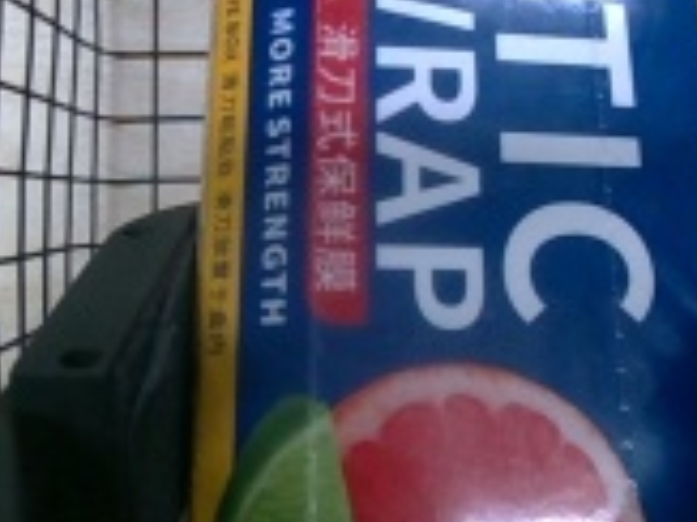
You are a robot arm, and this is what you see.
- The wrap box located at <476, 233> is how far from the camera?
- The range from the camera to the wrap box located at <476, 233> is 74 mm.
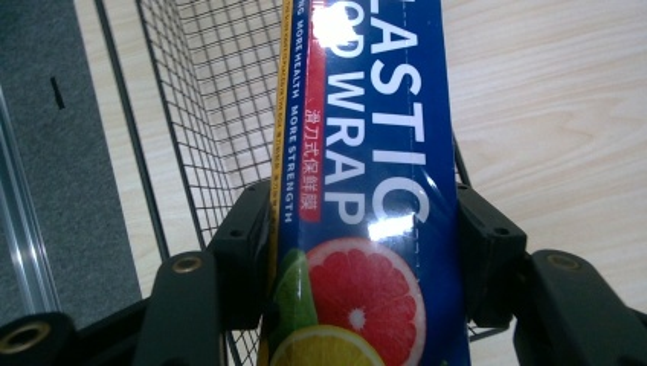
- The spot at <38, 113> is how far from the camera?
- The range from the camera to the spot at <38, 113> is 928 mm.
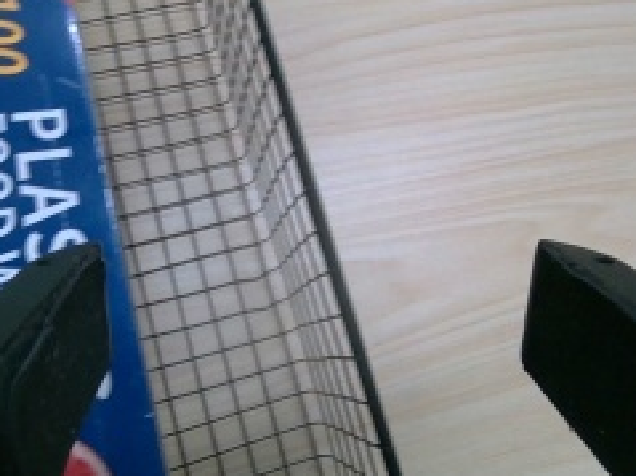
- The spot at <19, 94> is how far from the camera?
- The range from the camera to the spot at <19, 94> is 147 mm.
